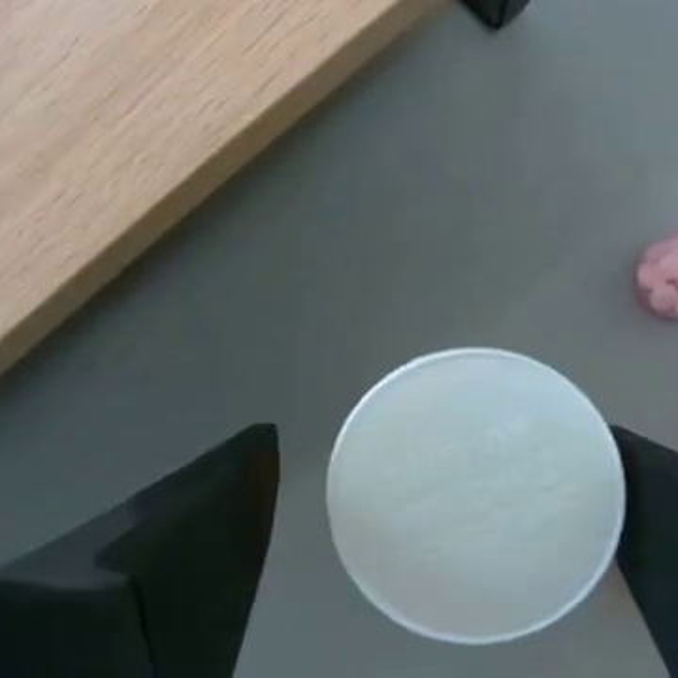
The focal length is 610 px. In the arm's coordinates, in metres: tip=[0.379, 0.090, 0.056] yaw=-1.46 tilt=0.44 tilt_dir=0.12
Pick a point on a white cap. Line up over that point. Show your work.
White cap: at (475, 494)
Spot straight below the gripper: (438, 450)
Gap right in the picture ≈ 0.004 m
Gap up in the picture ≈ -0.004 m
Picture right, in the arm's axes = (cos(yaw), sin(yaw)) = (cos(-1.46), sin(-1.46)) = (0.111, -0.994)
Picture up, in the arm's axes = (-sin(yaw), cos(yaw)) = (0.994, 0.111)
Move = gap right × picture right + gap up × picture up = 0.004 × (0.111, -0.994) + (-0.004) × (0.994, 0.111) = (-0.004, -0.004) m
Target = tip + move = (0.379, 0.090) + (-0.004, -0.004) = (0.375, 0.086) m
Length of the move = √((-0.004)² + (-0.004)²) = 0.006 m
Lined up before the move (within 0.02 m)? 0.006 < 0.02, so yes
